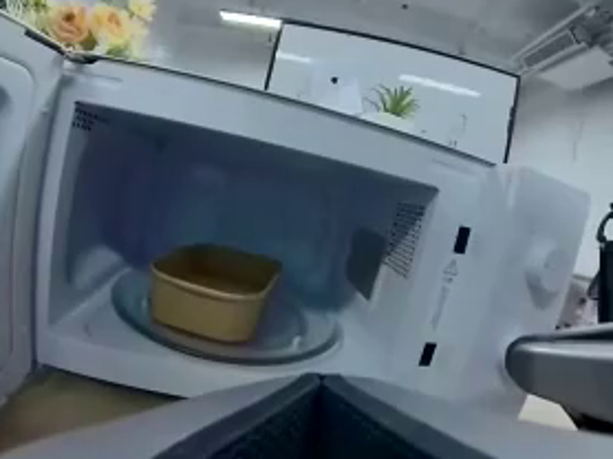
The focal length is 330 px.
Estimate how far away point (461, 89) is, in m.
1.45
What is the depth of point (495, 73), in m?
1.44
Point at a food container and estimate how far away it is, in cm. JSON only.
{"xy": [208, 310], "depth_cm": 26.5}
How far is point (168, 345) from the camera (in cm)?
24.7
